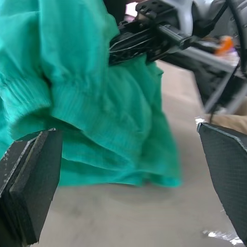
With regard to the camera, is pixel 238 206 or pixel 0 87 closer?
pixel 238 206

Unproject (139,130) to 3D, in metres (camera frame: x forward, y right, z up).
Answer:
(0.183, 0.014, -0.006)

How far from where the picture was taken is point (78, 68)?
0.122 m

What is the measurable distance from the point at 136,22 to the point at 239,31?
0.361ft

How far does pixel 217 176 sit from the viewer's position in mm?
87

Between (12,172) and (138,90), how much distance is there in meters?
0.154

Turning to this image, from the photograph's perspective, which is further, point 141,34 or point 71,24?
point 141,34

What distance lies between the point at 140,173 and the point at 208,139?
0.118m

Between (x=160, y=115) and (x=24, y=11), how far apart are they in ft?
0.542

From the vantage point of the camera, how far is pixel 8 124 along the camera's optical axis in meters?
0.113

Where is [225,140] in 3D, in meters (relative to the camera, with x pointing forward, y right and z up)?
(0.081, 0.039, -0.007)

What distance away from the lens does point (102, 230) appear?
6.61 inches

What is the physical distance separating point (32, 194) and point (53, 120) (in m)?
0.074

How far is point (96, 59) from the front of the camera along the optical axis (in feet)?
0.405

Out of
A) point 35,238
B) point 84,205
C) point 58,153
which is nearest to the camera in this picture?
point 35,238

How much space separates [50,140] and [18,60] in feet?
0.204

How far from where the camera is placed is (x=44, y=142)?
72 millimetres

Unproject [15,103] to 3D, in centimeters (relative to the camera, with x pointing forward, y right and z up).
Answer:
(11.0, -6.1, 1.1)

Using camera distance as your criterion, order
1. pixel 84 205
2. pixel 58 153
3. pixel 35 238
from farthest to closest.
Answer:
1. pixel 84 205
2. pixel 58 153
3. pixel 35 238

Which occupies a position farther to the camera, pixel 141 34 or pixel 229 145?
pixel 141 34

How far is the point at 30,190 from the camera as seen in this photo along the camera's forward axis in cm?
6.0

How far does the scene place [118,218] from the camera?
0.595ft

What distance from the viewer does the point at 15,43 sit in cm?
11.1
